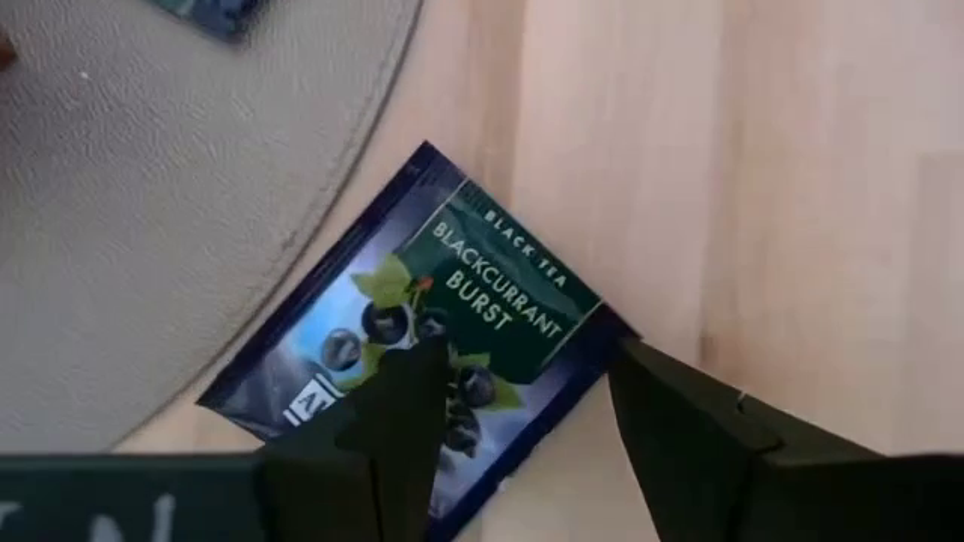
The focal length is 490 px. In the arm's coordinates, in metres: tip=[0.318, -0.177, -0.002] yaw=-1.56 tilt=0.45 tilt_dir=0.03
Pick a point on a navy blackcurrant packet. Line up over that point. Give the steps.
Navy blackcurrant packet: at (479, 309)
Spot straight below the gripper: (530, 360)
Error right in the image ≈ -0.012 m
Error up in the image ≈ 0.011 m
Image right, in the arm's axes = (cos(yaw), sin(yaw)) = (cos(-1.56), sin(-1.56)) = (0.011, -1.000)
Image up, in the arm's axes = (-sin(yaw), cos(yaw)) = (1.000, 0.011)
Move = error right * image right + error up * image up = -0.012 * (0.011, -1.000) + 0.011 * (1.000, 0.011) = (0.011, 0.012) m
New position = tip + move = (0.318, -0.177) + (0.011, 0.012) = (0.329, -0.165) m
Length of the move = sqrt(0.011^2 + 0.012^2) = 0.016 m
Lined up before moving (within 0.02 m)? 0.016 < 0.02, so yes
